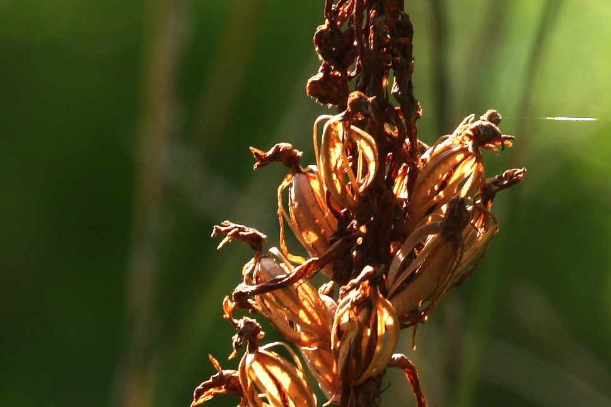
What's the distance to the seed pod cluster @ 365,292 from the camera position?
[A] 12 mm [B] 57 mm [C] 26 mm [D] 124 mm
[D] 124 mm
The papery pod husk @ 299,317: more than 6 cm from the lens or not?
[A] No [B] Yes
[B] Yes
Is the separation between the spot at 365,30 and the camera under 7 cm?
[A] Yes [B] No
[B] No
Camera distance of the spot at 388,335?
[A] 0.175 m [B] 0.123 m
[B] 0.123 m
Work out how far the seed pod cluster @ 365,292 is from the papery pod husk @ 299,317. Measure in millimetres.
9 mm.
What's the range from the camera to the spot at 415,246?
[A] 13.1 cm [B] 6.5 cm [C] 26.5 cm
[A] 13.1 cm
